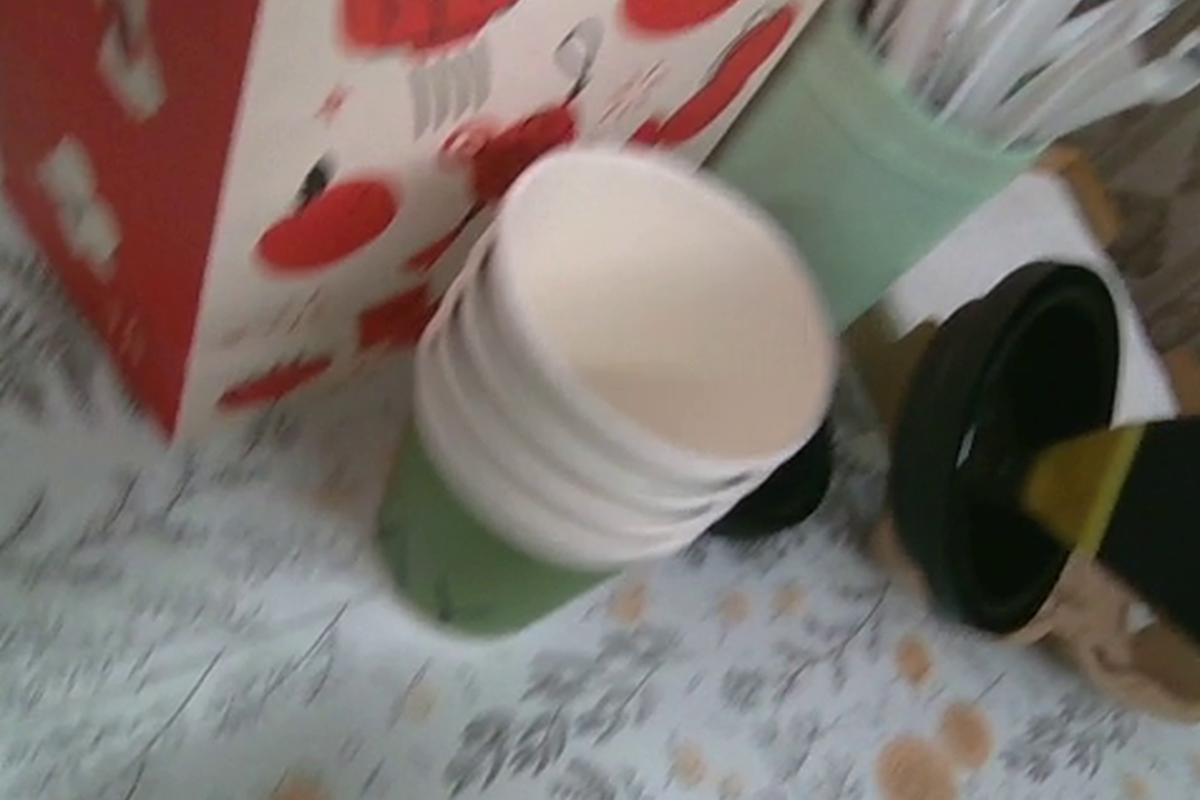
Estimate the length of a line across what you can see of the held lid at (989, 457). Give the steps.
Physical size: about 7.9 cm
Opposite edges: (940, 606), (1055, 262)
Apparent size = sqrt((1055 - 940)^2 + (606 - 262)^2) = 363 px
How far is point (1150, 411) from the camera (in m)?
0.548
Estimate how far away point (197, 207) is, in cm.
22.5
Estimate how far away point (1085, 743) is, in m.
0.459
